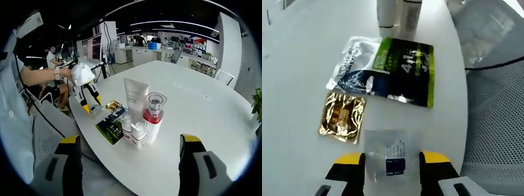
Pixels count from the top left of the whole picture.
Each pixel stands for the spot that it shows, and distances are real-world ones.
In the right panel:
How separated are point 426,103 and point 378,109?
0.216 feet

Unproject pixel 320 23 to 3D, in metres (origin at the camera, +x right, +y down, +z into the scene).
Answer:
(-0.198, -0.213, 0.228)

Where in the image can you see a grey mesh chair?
[508,116]

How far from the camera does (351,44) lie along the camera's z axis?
19.2cm

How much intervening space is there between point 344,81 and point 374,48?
7.6 cm

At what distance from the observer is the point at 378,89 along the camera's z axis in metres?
0.16

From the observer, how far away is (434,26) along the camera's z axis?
0.729 feet

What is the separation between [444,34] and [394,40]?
0.12m

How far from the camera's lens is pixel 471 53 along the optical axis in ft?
0.66

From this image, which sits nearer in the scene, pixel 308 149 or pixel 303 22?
pixel 308 149

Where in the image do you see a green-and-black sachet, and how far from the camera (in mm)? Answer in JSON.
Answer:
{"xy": [406, 72], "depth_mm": 170}

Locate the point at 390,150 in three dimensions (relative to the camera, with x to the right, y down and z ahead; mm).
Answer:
(-2, 58, 121)

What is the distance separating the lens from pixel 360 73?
16.8cm

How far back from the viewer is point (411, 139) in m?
0.13

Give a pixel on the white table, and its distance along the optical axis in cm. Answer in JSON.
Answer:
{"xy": [299, 79], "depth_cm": 16.7}

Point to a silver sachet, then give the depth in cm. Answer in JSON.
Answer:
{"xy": [356, 67], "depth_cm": 17.2}

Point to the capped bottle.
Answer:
(412, 1)

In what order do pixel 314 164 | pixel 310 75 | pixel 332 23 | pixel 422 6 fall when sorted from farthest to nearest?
pixel 422 6 > pixel 332 23 > pixel 310 75 > pixel 314 164

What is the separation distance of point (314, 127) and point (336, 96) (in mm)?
59

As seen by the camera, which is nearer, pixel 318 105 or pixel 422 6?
pixel 318 105

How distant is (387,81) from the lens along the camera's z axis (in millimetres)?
164

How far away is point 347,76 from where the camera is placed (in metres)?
0.17

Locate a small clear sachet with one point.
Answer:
(390,155)
